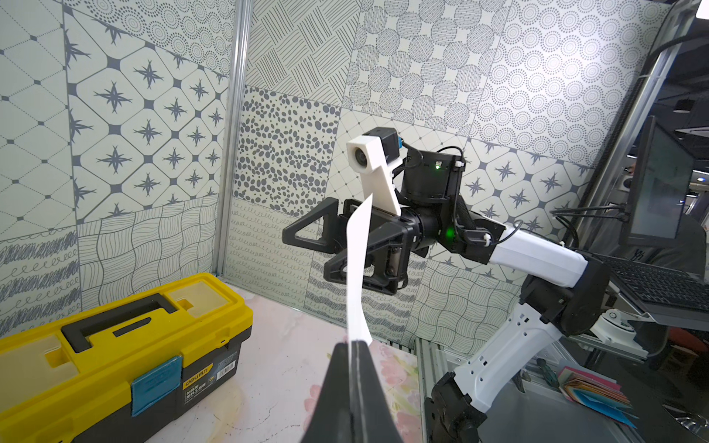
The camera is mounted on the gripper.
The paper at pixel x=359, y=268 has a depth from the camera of 4.6 in.
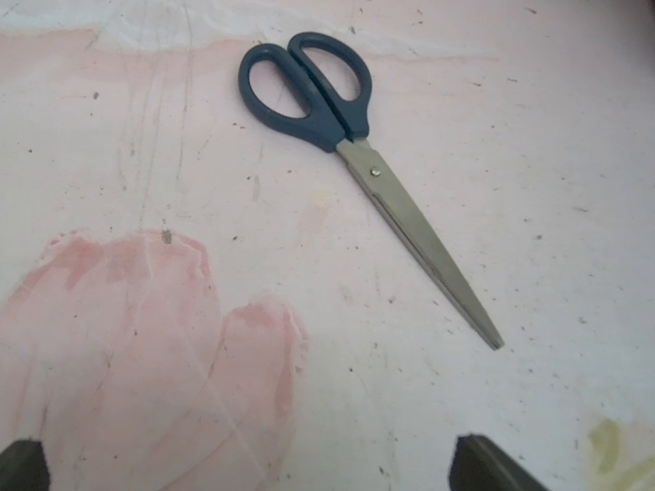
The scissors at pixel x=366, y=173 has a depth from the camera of 7.9 in.
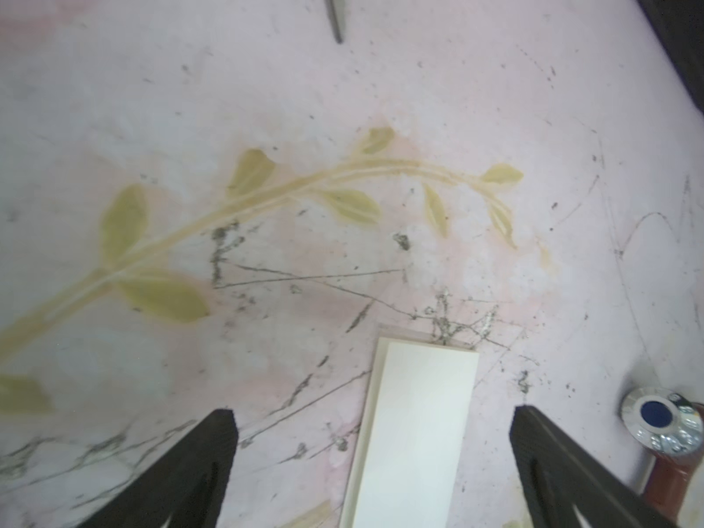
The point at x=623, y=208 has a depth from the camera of 7.5 in.
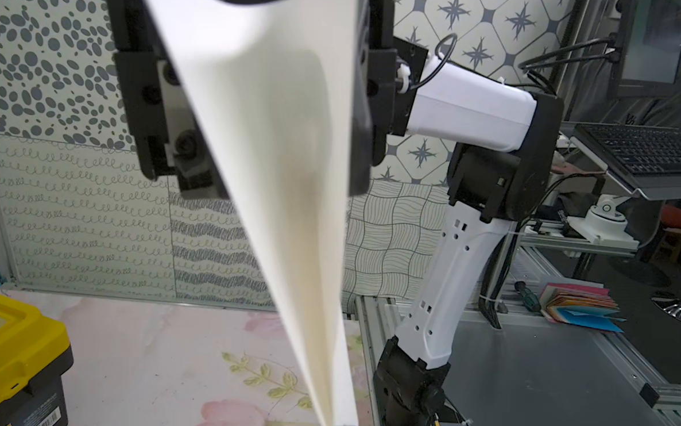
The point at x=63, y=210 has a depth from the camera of 29.5 in.
